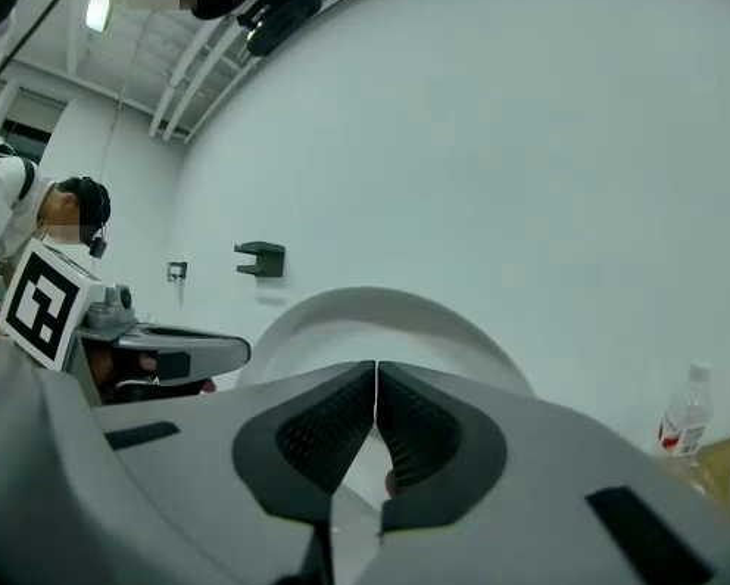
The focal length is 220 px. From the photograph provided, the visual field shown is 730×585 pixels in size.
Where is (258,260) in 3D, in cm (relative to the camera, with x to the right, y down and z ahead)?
(-35.1, -9.9, 69.1)

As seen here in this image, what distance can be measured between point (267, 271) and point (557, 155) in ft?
2.586

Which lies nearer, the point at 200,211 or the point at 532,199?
the point at 532,199

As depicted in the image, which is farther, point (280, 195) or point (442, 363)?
point (280, 195)

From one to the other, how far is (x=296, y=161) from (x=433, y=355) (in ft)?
2.453

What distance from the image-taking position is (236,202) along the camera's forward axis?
89.3cm

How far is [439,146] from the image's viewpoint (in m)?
0.404

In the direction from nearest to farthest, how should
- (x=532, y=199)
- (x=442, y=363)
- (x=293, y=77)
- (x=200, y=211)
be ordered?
(x=442, y=363)
(x=532, y=199)
(x=293, y=77)
(x=200, y=211)

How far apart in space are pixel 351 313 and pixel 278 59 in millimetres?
1669

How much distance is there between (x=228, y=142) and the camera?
1.067m

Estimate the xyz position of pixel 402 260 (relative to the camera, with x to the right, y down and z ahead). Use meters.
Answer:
(0.078, -0.067, 0.454)

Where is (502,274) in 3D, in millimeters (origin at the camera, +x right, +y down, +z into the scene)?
(240, -25, 347)

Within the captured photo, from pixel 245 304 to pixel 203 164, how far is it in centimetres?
135.3

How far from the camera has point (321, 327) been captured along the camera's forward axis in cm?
25.8

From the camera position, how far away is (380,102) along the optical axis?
19.24 inches

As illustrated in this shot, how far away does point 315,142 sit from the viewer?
61.9 cm

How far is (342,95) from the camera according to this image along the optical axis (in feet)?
1.872

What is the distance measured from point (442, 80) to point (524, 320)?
594mm

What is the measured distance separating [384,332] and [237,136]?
1.425m

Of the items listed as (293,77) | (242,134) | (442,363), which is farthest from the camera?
(242,134)

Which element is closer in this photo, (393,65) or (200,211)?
(393,65)

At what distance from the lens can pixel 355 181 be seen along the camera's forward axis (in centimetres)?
52.6

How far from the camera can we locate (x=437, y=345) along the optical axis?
0.635ft
